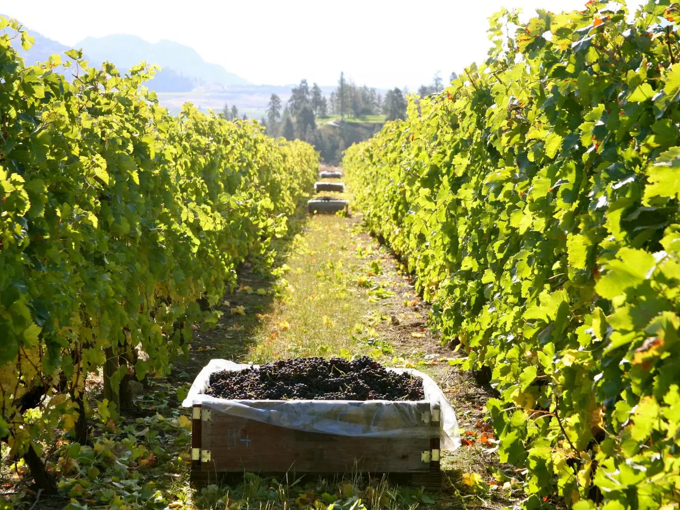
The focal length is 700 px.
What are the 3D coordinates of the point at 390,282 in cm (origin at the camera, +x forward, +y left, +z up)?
(969, -70, -39)

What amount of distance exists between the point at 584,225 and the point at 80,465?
10.00 feet

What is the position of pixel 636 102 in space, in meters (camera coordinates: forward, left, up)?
(2.33, -0.99, 0.51)

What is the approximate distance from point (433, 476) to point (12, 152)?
2658 mm

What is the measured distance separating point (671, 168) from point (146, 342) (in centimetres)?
383

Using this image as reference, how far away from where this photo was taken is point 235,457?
3.71 meters

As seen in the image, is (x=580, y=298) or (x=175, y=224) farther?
(x=175, y=224)

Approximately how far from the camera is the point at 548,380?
3504 millimetres

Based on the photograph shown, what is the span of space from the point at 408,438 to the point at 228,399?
99cm

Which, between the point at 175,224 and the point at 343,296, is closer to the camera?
the point at 175,224

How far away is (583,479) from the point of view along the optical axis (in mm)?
2728

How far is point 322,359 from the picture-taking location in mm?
4510

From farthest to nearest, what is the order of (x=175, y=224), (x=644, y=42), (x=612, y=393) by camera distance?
(x=175, y=224), (x=644, y=42), (x=612, y=393)

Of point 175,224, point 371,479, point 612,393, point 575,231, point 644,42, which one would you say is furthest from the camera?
point 175,224

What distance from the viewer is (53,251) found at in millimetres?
3306

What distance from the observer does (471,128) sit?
5.20 meters

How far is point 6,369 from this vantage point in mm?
3273

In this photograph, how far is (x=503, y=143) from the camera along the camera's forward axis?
13.1ft

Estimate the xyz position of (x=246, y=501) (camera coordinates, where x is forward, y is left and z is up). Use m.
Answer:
(3.47, 0.47, -1.23)

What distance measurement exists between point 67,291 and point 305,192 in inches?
815

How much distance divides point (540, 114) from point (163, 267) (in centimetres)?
305

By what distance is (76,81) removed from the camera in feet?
15.8

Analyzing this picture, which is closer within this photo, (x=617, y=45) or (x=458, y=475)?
(x=617, y=45)
